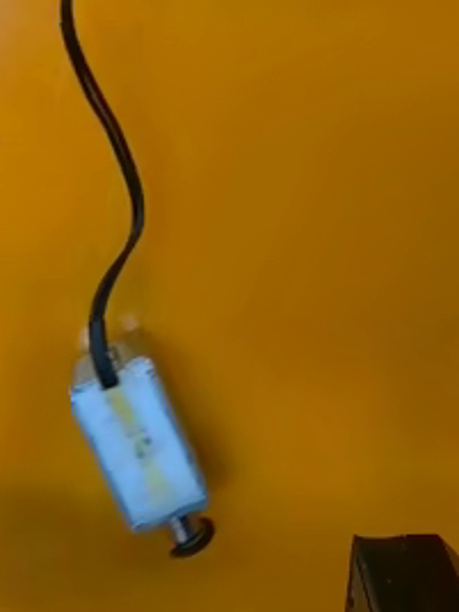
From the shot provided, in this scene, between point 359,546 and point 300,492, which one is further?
point 300,492

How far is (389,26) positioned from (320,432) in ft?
0.177

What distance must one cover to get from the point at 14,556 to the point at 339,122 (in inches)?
2.90

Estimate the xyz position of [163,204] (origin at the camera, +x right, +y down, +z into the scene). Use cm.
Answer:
(-0.8, -1.3, 11.3)

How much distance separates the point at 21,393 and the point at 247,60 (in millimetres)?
53

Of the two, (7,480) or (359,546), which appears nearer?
(359,546)

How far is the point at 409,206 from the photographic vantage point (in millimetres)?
115

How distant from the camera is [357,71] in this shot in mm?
109

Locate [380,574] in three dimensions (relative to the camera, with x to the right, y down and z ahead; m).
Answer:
(0.015, 0.027, 0.100)

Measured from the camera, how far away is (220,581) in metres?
0.132

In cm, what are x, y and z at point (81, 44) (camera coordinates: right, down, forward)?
(-1.8, -3.2, 10.6)

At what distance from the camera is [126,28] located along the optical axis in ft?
0.346

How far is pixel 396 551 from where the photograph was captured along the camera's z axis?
0.103 meters

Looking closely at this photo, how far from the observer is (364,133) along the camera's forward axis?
4.40 inches

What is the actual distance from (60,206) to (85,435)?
0.092 feet

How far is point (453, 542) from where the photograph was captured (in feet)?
0.434

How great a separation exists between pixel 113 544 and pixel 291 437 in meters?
0.029

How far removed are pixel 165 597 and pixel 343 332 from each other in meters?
0.045

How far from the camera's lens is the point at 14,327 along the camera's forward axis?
0.385 feet

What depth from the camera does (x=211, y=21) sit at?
4.17 inches
